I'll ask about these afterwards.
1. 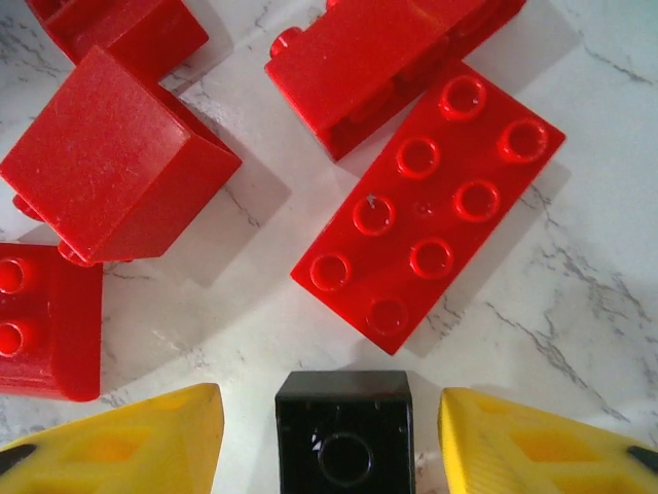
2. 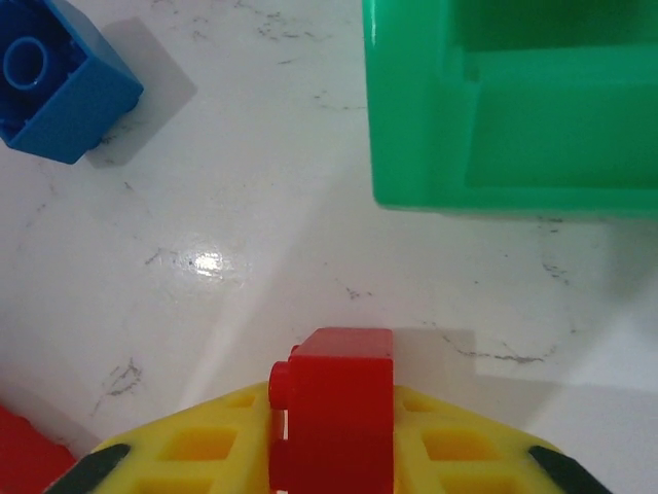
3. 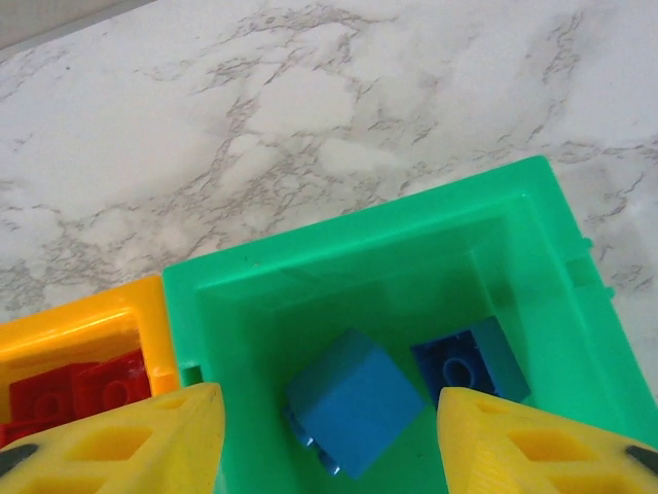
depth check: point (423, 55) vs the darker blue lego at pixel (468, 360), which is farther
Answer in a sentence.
Point (423, 55) is further away.
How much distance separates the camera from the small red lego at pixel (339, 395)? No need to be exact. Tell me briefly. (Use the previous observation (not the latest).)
Maybe 70 millimeters.
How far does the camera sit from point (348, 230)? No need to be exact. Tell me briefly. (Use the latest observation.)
About 119 millimeters.
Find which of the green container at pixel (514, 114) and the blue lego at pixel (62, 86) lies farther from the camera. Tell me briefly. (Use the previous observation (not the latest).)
the blue lego
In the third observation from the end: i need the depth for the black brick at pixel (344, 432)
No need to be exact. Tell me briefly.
Around 93 millimeters.
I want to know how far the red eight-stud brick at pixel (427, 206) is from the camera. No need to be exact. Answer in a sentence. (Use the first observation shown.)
Its depth is about 90 millimeters.
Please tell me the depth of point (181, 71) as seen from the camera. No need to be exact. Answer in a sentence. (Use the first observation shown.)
The camera is 118 millimeters from point (181, 71).
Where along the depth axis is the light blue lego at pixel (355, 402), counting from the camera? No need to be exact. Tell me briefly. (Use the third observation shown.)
133 millimeters or so.
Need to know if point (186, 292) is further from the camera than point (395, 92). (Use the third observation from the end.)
Yes
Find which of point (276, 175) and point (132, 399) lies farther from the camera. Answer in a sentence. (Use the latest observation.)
That's point (276, 175).
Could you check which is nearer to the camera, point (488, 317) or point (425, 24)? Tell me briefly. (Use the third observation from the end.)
point (425, 24)
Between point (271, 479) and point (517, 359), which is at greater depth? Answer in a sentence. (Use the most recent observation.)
Point (517, 359) is further.
